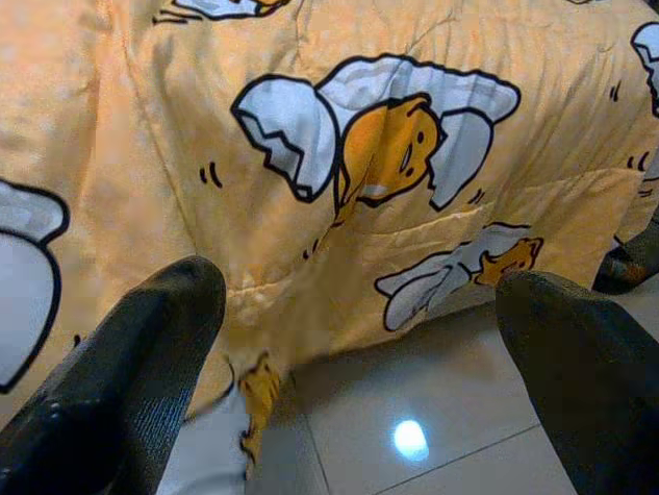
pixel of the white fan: not found
pixel (634, 223) range from camera: 0.719 metres
hanging blanket position in the image: (390, 154)
